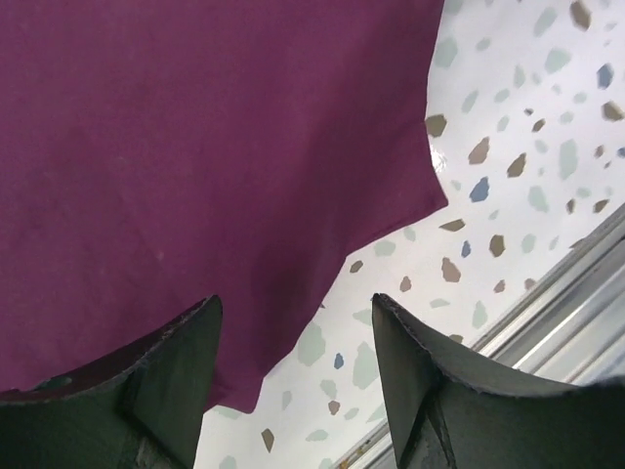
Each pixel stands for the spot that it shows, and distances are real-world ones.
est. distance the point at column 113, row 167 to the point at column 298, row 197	86 millimetres
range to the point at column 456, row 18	245 millimetres
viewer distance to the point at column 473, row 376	73 millimetres
